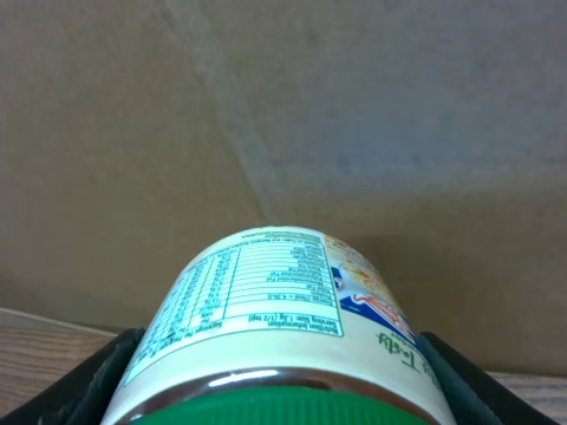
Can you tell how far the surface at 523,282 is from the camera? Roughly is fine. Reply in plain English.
Around 168 millimeters.
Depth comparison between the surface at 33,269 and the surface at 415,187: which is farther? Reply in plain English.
The surface at 33,269, by depth.
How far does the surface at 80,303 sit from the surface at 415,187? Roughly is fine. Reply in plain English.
It's about 324 millimeters.
